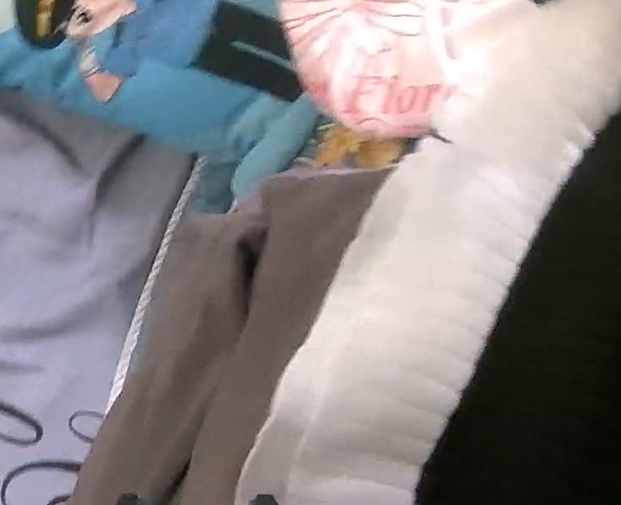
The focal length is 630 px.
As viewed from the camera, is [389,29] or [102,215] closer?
[389,29]

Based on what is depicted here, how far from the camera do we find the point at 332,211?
219 millimetres

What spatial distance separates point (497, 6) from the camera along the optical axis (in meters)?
0.27

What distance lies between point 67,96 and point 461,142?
1.248ft

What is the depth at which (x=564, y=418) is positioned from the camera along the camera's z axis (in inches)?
6.20

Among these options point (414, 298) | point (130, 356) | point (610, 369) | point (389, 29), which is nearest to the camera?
point (610, 369)

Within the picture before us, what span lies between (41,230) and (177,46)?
0.657 feet

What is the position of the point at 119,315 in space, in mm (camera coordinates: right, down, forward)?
(-161, 52, 519)

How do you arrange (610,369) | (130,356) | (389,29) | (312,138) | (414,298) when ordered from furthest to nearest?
1. (130,356)
2. (312,138)
3. (389,29)
4. (414,298)
5. (610,369)

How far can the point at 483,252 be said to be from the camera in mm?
186

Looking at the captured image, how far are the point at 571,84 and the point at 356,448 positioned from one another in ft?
0.45

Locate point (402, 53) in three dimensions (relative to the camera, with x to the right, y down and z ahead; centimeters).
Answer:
(4.6, -9.5, 29.2)

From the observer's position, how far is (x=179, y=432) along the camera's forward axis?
246mm

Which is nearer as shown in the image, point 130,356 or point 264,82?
point 264,82

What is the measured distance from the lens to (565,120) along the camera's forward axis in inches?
7.64

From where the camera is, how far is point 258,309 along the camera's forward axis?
8.81 inches

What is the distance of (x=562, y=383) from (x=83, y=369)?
440 mm

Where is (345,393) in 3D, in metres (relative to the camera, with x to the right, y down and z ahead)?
(0.010, 0.038, 0.170)

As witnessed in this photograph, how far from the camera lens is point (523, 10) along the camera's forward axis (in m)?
0.26

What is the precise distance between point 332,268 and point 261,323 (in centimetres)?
3.5

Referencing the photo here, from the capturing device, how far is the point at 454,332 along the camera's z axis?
17.9 cm

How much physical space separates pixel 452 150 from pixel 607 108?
5.7cm

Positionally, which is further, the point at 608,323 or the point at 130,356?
the point at 130,356
